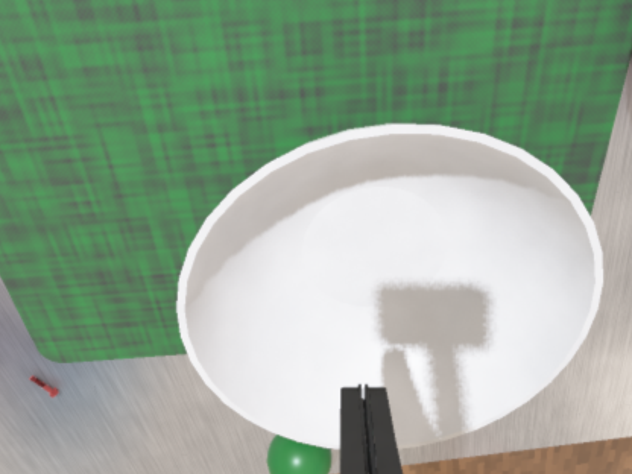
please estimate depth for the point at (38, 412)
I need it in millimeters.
324

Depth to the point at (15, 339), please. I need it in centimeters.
29.1

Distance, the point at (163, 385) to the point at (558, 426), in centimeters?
25.4

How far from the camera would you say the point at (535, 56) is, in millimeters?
214

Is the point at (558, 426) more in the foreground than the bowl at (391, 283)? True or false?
false

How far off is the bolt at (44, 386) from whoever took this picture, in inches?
12.1

